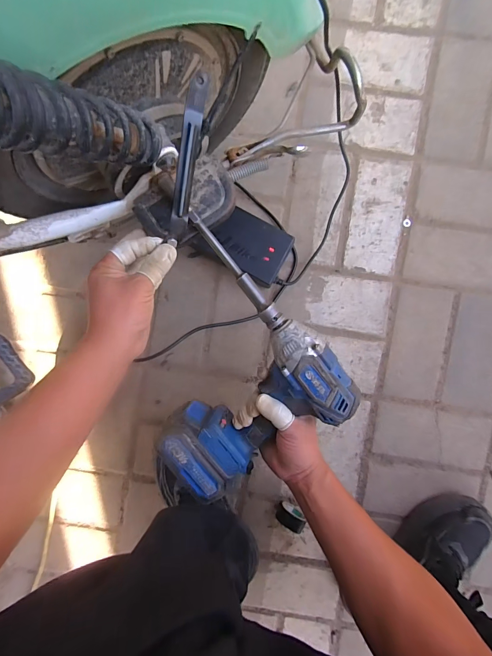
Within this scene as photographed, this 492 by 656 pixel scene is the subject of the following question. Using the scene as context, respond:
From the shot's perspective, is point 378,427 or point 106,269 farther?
point 378,427

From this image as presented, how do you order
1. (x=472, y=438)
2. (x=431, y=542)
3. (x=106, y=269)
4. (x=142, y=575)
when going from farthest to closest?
(x=472, y=438) → (x=431, y=542) → (x=106, y=269) → (x=142, y=575)

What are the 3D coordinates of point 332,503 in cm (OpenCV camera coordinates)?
(9.5, 19.3, 36.1)

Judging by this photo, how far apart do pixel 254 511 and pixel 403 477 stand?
0.260 m

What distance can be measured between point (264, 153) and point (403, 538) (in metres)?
0.614

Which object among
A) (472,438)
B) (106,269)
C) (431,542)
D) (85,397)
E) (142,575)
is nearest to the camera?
(142,575)

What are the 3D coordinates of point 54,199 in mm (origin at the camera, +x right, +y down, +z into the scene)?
(-233, -155, 398)

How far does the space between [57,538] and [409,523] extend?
599 millimetres

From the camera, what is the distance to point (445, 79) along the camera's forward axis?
20.68 inches

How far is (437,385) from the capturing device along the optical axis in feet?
1.801

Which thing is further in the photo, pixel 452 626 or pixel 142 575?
pixel 452 626

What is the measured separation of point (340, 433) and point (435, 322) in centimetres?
24.4

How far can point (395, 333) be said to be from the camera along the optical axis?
0.548 m

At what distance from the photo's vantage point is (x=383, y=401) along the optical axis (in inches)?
21.80

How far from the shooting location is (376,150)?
53.7cm

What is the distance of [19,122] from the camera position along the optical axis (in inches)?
6.80

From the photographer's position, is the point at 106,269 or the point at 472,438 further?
the point at 472,438

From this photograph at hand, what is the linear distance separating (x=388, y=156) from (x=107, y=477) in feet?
2.374

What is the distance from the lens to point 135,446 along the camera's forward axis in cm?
57.3

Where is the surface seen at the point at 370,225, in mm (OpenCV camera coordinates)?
(206, -169, 541)

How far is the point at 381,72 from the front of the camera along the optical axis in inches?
20.67

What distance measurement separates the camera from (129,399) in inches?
22.36

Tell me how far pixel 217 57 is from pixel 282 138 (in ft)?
0.356
